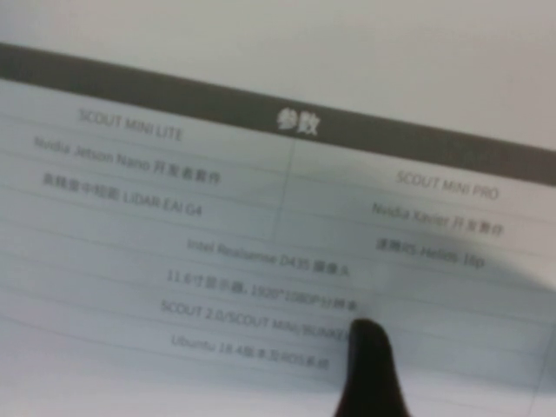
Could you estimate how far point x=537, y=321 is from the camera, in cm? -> 12.7 cm
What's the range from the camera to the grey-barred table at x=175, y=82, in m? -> 0.127 m
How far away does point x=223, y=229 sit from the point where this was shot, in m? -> 0.129 m
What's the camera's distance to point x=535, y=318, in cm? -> 12.7 cm
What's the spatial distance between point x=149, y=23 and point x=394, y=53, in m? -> 0.058 m
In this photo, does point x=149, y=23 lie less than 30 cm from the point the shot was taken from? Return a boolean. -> true
